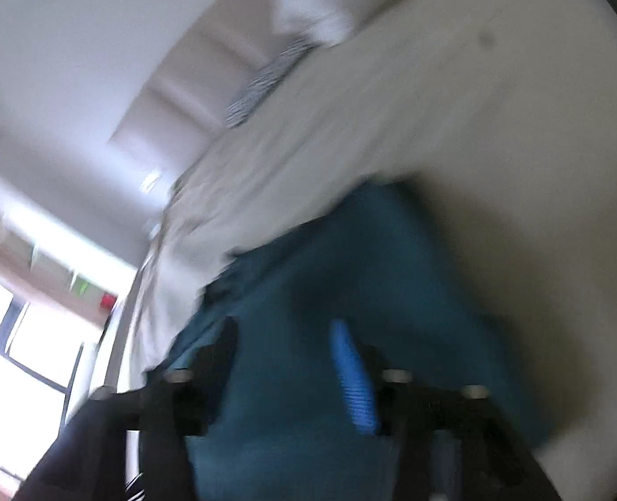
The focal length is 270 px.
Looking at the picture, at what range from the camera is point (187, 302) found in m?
0.568

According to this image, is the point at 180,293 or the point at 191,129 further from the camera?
the point at 191,129

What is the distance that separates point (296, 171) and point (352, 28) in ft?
2.022

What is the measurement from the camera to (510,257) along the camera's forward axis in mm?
158

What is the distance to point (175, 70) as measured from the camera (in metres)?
1.246

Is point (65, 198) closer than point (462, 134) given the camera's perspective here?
No

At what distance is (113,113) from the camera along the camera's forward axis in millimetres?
1387

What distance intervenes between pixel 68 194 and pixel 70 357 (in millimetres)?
1547

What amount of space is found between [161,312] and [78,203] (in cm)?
195.6

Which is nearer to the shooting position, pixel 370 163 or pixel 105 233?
pixel 370 163

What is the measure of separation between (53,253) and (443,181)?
8.507ft

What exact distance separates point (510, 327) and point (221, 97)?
5.633 ft

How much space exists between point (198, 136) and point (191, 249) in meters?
1.117

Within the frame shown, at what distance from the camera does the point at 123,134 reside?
1.425 m

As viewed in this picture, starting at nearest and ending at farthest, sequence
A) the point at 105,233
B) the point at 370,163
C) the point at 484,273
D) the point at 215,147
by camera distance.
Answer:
1. the point at 484,273
2. the point at 370,163
3. the point at 215,147
4. the point at 105,233

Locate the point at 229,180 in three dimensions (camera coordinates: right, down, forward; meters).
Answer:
(-0.254, -0.230, 0.846)

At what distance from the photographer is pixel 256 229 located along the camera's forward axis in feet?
1.624

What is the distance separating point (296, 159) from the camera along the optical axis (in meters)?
0.517

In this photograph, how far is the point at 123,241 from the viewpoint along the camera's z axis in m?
1.946

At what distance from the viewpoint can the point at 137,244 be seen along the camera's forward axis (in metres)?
2.058

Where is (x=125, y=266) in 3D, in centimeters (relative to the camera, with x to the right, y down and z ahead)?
(-144.1, 12.5, 181.5)

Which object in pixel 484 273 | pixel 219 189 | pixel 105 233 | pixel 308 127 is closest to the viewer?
pixel 484 273

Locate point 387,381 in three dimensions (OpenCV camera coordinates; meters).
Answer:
(0.024, 0.038, 0.072)
